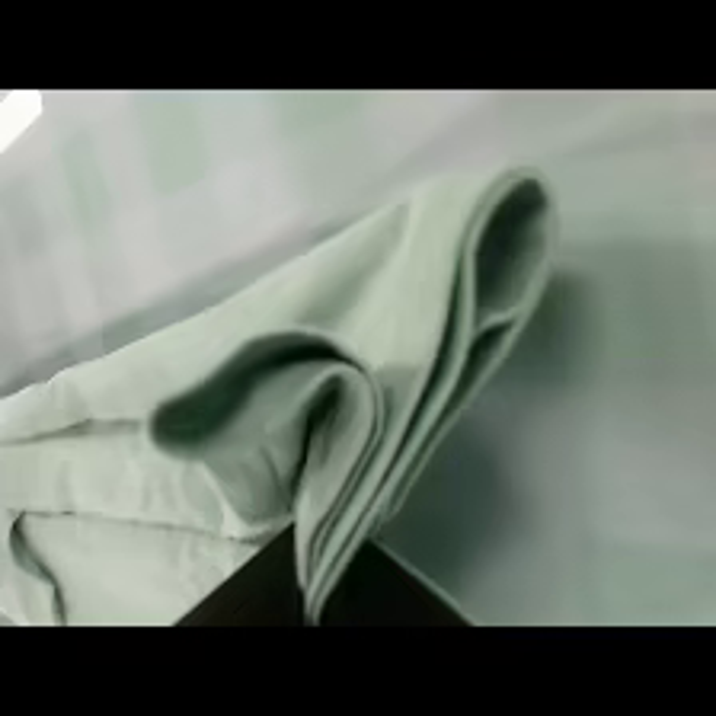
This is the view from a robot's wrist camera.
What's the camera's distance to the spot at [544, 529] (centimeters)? About 19.4 cm
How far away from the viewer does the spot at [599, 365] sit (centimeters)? About 16.9 cm
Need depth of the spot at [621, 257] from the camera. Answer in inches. About 6.2 in
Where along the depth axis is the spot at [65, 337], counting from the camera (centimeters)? About 39.3 cm
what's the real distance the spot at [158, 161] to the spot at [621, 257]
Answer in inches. About 7.3 in
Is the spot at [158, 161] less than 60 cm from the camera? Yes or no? Yes
